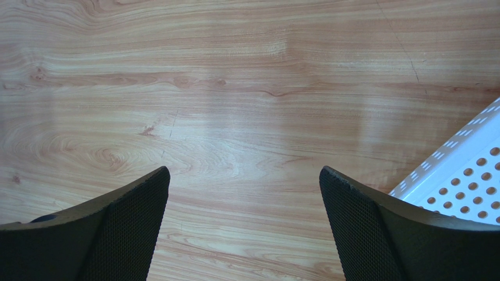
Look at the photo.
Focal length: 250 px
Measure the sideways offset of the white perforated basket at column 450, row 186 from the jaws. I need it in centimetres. right by 17.0
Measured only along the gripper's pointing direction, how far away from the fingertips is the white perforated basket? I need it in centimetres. 2.0
